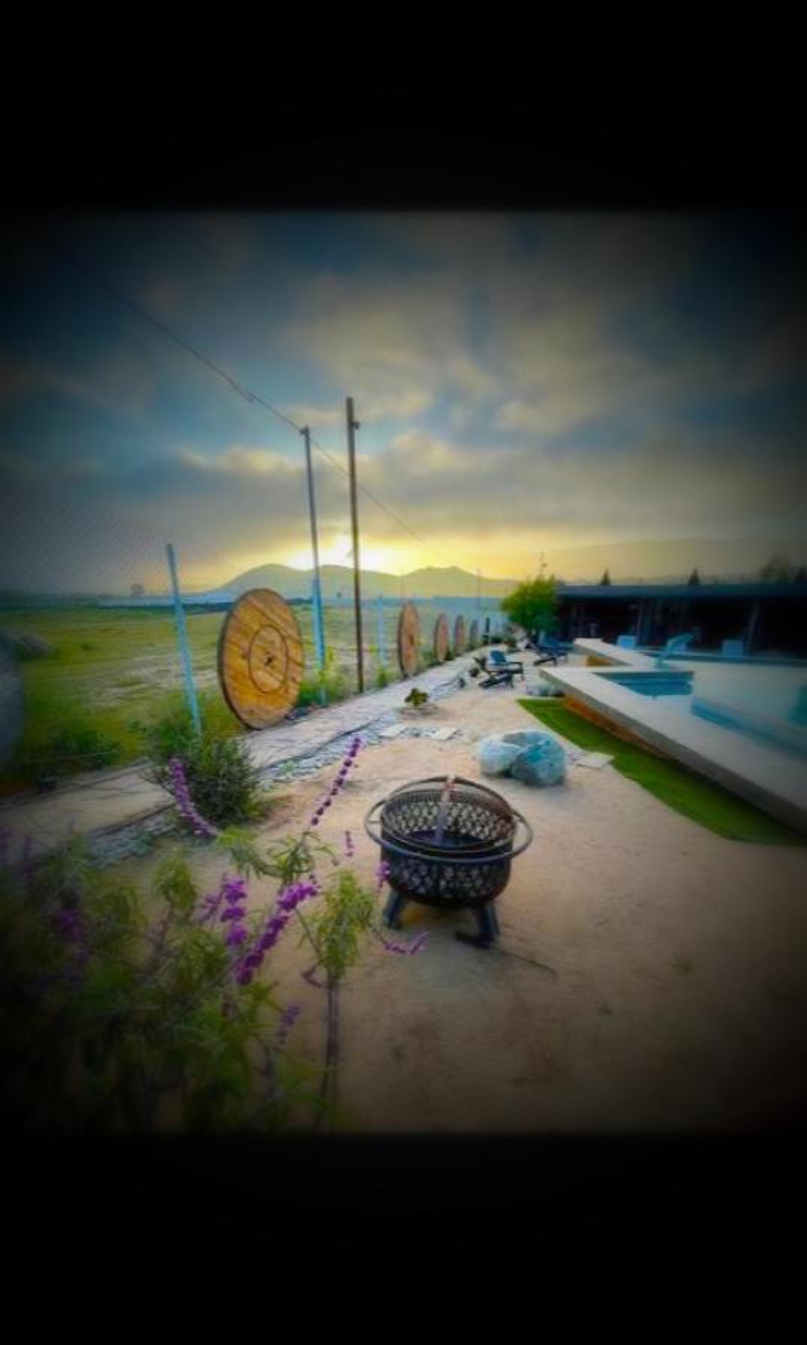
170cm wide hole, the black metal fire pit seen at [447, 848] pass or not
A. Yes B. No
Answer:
A.
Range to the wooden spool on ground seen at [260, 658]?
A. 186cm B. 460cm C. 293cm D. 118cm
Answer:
B.
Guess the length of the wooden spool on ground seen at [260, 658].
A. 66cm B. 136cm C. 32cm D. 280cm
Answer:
B.
